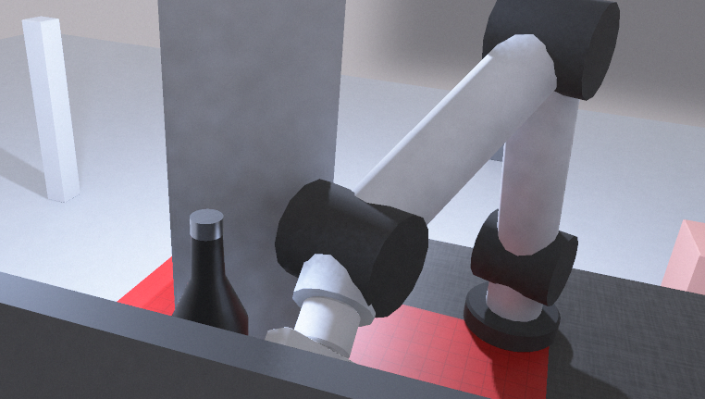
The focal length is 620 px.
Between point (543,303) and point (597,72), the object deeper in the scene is point (543,303).
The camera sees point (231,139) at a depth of 25.6 in.
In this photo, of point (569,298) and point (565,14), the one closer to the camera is point (565,14).
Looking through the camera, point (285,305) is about 29.8 in away.
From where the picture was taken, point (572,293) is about 41.1 in away.
